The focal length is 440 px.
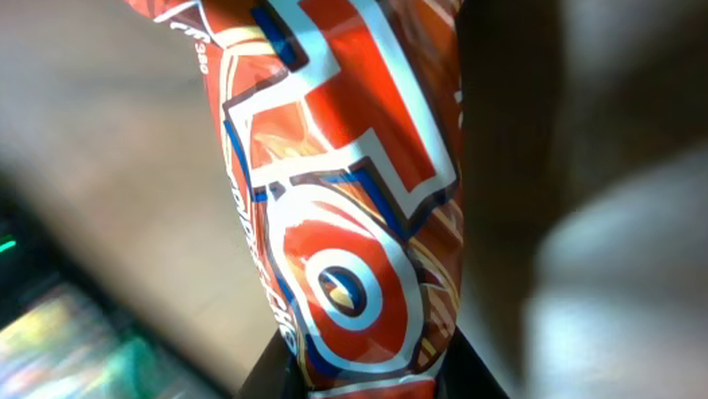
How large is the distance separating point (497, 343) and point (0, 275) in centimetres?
36.8

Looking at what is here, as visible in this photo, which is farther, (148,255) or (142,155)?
(148,255)

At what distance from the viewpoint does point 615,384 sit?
8.9 cm

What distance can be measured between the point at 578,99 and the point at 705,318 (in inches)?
1.67

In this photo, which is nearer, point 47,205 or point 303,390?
point 303,390

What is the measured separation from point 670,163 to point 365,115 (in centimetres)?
4.5

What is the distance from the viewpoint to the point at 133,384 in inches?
11.98

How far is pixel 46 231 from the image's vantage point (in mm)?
342

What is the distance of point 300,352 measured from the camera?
6.3cm

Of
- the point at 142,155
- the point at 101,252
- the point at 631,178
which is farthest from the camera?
the point at 101,252

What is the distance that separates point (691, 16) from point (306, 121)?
0.157 ft

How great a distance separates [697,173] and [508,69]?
30mm

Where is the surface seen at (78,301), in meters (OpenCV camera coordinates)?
(-0.206, 0.076, 0.327)

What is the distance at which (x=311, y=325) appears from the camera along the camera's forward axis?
2.40 inches

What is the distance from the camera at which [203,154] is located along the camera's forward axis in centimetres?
13.7

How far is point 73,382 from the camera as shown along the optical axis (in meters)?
0.306

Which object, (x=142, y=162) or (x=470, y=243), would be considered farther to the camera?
(x=142, y=162)

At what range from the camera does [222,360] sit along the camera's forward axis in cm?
25.0

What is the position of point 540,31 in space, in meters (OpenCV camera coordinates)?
(0.027, -0.024, 0.062)

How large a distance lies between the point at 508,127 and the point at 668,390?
6.0 cm

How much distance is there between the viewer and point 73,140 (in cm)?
20.3

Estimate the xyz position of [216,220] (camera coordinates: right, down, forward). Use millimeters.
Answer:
(-50, 7, 158)

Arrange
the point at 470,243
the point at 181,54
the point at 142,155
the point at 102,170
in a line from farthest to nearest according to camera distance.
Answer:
the point at 102,170, the point at 142,155, the point at 181,54, the point at 470,243
